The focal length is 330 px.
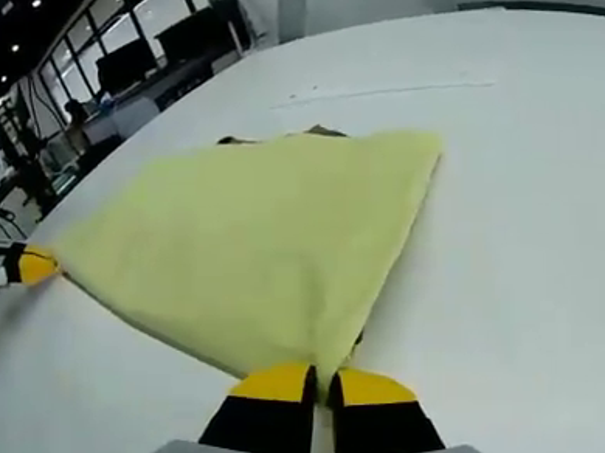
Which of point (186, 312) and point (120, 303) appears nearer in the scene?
point (186, 312)

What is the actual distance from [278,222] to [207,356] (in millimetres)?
88

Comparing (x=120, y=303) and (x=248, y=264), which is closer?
(x=248, y=264)

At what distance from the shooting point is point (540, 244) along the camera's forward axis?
134 mm

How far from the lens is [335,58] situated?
553 mm

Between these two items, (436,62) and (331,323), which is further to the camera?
(436,62)

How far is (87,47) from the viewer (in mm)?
3747

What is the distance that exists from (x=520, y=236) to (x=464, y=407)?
0.094 meters

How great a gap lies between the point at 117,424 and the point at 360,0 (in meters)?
2.696

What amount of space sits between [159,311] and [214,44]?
2.724 metres

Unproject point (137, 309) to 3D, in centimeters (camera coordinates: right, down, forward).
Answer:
(-10.9, 5.5, 19.1)

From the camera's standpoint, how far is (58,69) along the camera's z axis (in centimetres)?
421.2

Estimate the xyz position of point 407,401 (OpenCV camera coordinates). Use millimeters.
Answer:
(30, 52, 83)

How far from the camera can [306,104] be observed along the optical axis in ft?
1.283

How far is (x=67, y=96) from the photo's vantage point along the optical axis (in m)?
4.581

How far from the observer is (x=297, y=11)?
177.9 cm

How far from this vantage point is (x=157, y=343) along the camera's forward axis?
173 mm

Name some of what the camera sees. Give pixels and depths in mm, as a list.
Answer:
- garment (259, 239): 189 mm
